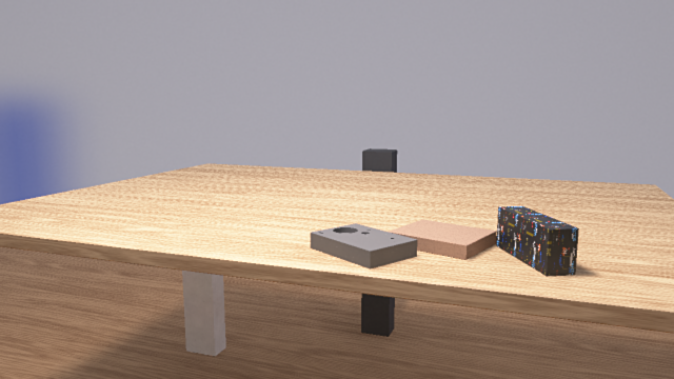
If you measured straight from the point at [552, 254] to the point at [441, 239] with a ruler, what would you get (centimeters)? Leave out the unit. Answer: 18.2
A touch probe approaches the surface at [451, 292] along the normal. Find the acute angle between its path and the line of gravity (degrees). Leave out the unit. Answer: 89
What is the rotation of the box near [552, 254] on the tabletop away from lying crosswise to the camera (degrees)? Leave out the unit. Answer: 81
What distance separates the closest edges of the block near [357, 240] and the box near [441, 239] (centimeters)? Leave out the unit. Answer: 1.3
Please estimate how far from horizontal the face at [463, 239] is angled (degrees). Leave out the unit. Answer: 1
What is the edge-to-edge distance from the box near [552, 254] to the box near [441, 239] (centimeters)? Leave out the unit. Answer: 0.6
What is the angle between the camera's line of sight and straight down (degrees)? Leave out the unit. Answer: 80
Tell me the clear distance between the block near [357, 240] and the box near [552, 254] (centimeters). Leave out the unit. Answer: 15.6
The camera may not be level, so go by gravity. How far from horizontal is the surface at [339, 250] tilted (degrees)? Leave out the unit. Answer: 90
